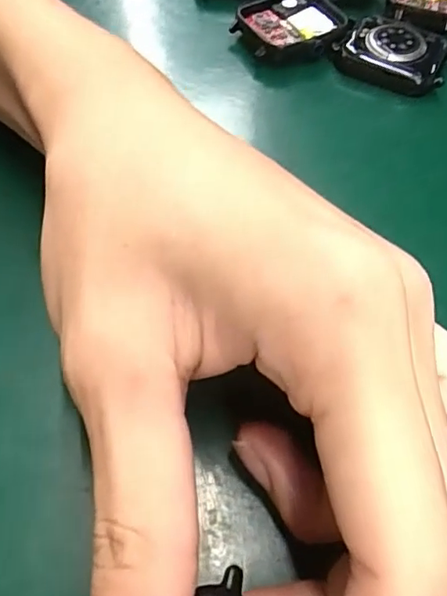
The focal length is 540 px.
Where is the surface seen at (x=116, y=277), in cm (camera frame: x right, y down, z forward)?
(-2.2, -0.4, 11.1)

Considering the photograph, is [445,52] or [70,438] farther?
[445,52]

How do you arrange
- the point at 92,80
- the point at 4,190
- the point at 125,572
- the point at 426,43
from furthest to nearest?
1. the point at 426,43
2. the point at 4,190
3. the point at 92,80
4. the point at 125,572

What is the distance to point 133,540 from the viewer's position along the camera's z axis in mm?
98

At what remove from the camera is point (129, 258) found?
11.1 cm

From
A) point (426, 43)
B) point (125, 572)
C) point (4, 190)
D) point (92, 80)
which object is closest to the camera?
point (125, 572)

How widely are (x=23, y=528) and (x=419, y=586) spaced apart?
94 millimetres

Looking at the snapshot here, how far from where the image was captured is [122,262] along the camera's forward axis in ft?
0.364

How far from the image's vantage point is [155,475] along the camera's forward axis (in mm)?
102

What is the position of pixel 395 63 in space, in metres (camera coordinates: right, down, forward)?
(0.071, -0.097, 0.219)

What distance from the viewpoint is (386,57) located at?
0.720 ft

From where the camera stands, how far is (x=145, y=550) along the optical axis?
97 mm

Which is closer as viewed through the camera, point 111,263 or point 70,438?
point 111,263

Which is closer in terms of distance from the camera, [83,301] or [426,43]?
[83,301]

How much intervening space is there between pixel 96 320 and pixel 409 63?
182 mm

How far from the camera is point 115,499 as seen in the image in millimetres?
101

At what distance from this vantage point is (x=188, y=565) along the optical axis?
9.8 cm

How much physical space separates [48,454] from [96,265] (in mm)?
61

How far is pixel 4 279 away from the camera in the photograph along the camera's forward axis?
170 mm

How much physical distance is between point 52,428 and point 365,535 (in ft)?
0.285

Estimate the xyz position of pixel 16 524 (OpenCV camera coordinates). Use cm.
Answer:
(-5.2, 5.6, 13.9)
